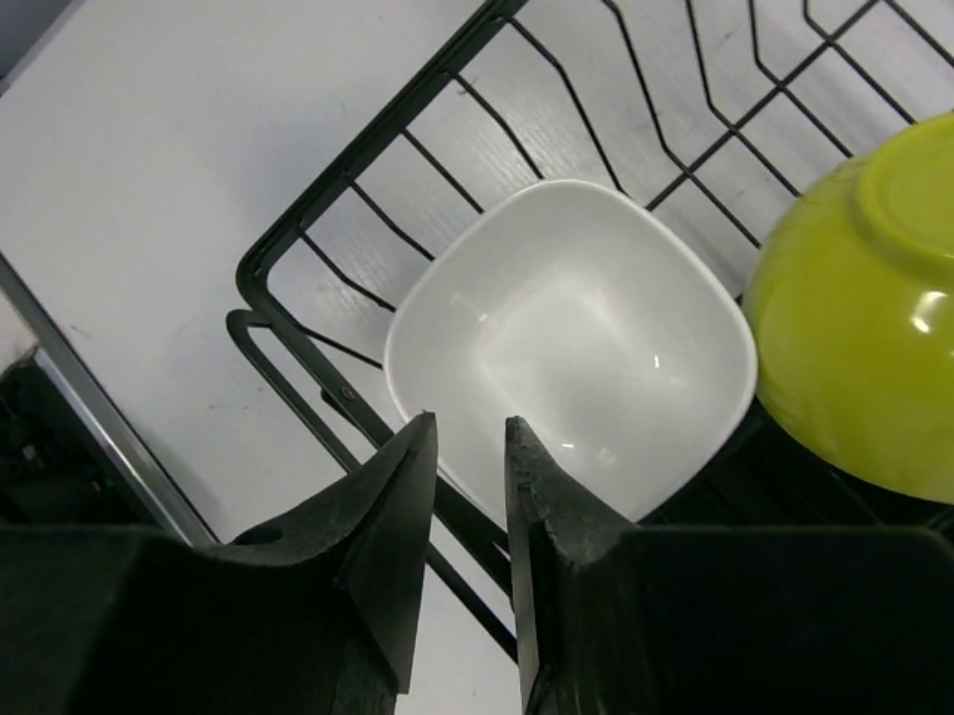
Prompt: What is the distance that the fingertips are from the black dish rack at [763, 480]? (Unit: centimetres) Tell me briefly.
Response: 20.8cm, roughly.

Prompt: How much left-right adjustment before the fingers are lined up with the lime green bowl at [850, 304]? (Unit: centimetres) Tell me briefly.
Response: Looks like 9.2cm to the right.

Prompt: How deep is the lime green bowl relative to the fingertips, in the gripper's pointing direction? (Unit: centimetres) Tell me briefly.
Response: 1.8cm from the fingertips.

